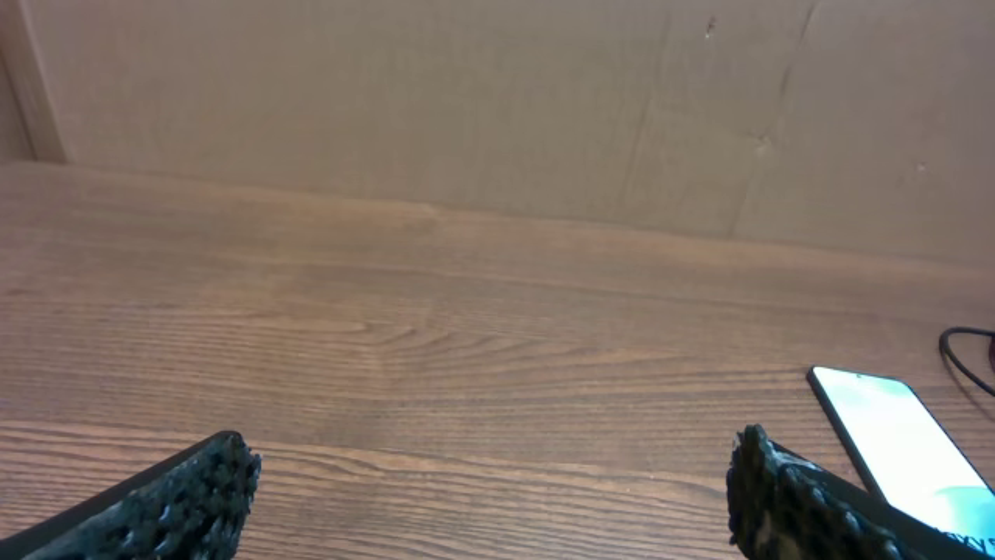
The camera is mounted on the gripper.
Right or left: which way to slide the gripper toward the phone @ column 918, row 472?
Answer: Right
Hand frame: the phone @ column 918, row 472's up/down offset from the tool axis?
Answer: Down: 7 inches
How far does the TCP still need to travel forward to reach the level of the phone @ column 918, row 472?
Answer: 6 inches
